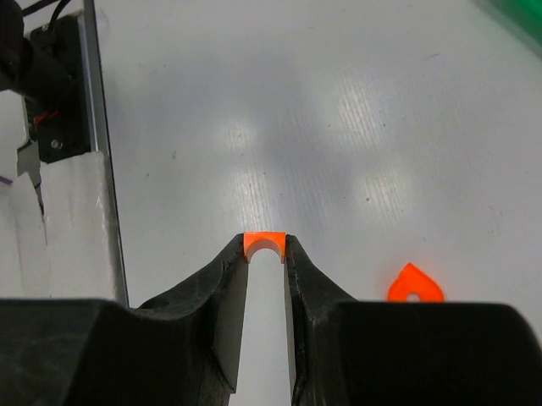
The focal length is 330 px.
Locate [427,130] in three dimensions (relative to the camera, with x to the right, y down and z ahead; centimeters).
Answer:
(14.7, -7.0, 32.6)

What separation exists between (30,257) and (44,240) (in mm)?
33

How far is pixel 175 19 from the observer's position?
41.9 cm

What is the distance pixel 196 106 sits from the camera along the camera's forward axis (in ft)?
1.282

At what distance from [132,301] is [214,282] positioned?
32.7 centimetres

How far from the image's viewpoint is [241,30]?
393 millimetres

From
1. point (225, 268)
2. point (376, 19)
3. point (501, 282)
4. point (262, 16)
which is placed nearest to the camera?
point (225, 268)

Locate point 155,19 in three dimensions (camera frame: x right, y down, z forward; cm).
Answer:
(-15.8, -23.5, 42.6)

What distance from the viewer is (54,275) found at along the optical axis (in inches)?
15.53

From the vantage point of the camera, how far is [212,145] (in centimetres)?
37.8

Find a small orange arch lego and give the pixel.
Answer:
(263, 245)

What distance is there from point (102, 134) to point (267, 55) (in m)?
0.227

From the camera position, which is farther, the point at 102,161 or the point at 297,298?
the point at 102,161

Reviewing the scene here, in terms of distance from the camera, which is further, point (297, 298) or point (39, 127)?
point (39, 127)

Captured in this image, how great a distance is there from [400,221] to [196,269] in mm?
216

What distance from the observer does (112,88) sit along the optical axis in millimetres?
425

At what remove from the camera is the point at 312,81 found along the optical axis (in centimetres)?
36.2

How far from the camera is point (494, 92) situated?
31.7 cm
